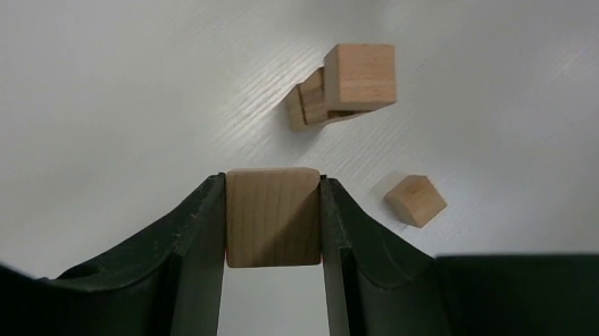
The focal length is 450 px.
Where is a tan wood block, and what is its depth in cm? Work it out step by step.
Location: (273, 217)
Edges: (273, 169), (273, 266)
Apparent span = 266 - 169 = 97 px
Actual span ~ 3.0 cm
Distance from the camera = focal length * actual span / apparent span = 450 * 3.0 / 97 = 13.9 cm
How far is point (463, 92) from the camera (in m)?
0.385
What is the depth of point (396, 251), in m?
0.083
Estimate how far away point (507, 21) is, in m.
0.397
